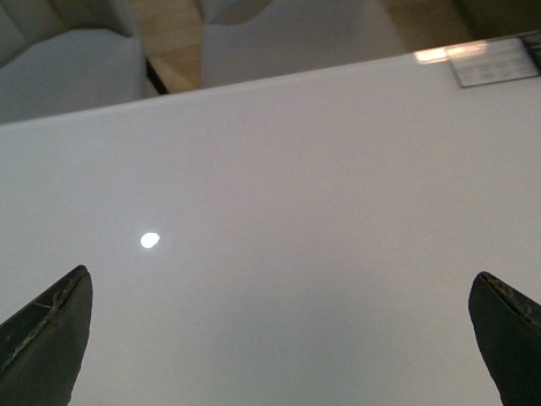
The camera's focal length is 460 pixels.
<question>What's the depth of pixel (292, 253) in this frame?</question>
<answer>48.1 centimeters</answer>
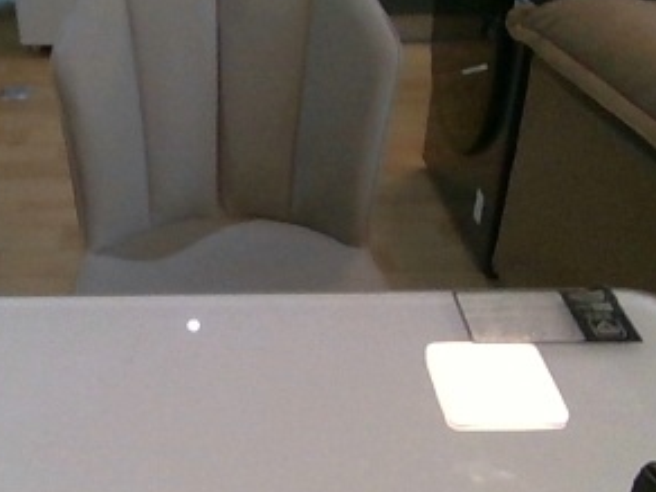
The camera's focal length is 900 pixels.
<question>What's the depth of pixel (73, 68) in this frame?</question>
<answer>117.9 centimeters</answer>
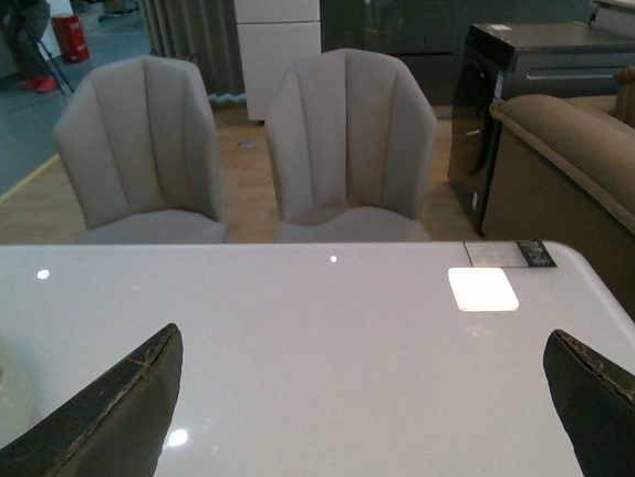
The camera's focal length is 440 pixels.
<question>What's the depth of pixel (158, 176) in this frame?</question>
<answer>142.9 centimeters</answer>
